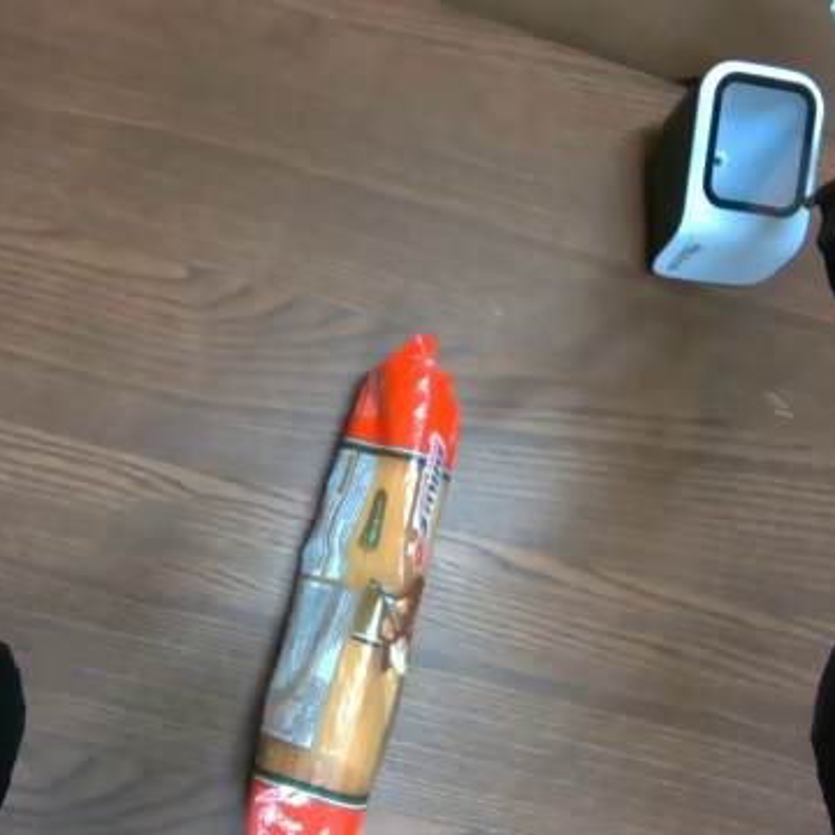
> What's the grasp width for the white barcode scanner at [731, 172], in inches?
4.1 in
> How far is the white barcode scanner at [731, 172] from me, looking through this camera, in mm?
477 mm
